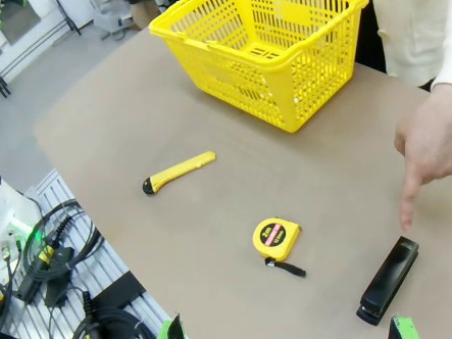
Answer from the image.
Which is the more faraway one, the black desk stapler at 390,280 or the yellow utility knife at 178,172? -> yellow utility knife
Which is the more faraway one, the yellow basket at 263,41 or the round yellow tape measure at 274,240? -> yellow basket
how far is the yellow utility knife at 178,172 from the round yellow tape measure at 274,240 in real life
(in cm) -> 24.2
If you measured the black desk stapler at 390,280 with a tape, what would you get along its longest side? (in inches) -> 4.7
